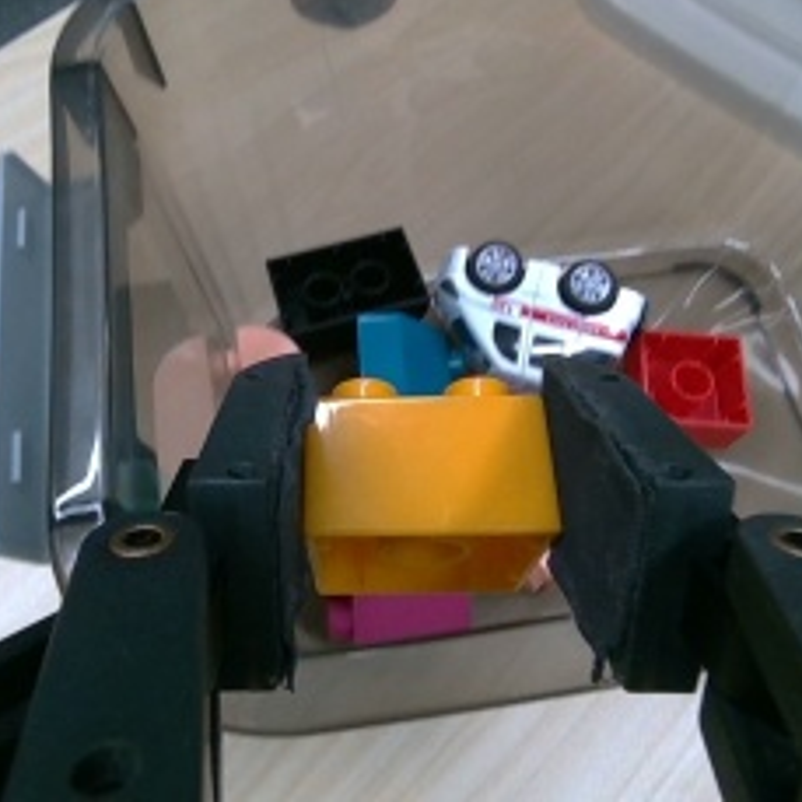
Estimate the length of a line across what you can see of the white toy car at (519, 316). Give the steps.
Physical size ≈ 5.8 cm
Opposite edges: (437, 301), (630, 337)
Size in the image = sqrt((630 - 437)^2 + (337 - 301)^2) = 196 px
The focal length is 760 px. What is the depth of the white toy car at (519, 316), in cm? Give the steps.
Distance from the camera = focal length * physical size / size in the image = 760 * 5.8 / 196 = 22.5 cm
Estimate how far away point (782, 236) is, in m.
0.29
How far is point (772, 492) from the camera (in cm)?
24.5
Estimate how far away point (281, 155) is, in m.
0.31
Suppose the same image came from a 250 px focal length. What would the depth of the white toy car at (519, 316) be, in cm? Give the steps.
Distance from the camera = focal length * physical size / size in the image = 250 * 5.8 / 196 = 7.4 cm
